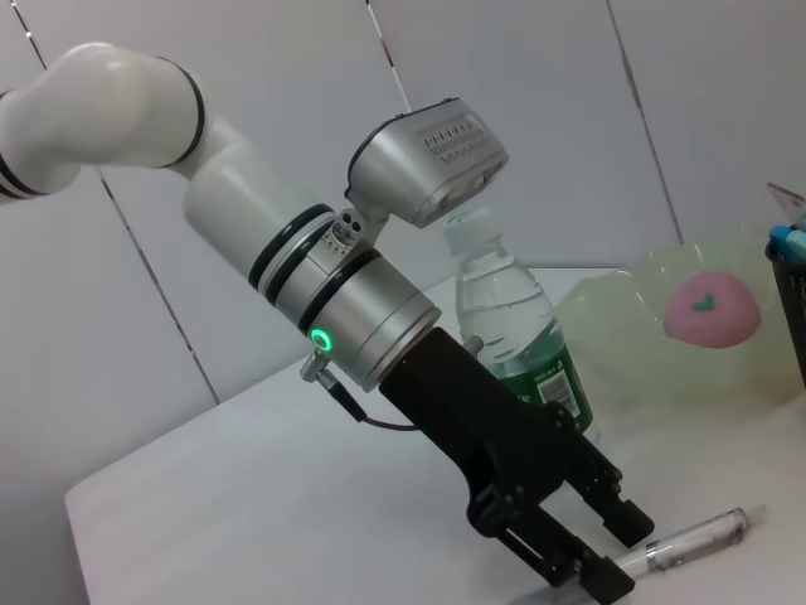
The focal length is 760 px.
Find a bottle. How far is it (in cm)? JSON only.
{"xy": [505, 309], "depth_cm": 45.9}
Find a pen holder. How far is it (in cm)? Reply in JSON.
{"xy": [787, 290], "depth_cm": 40.0}
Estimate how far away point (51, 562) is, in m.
0.898
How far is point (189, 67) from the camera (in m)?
0.923
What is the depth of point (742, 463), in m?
0.430
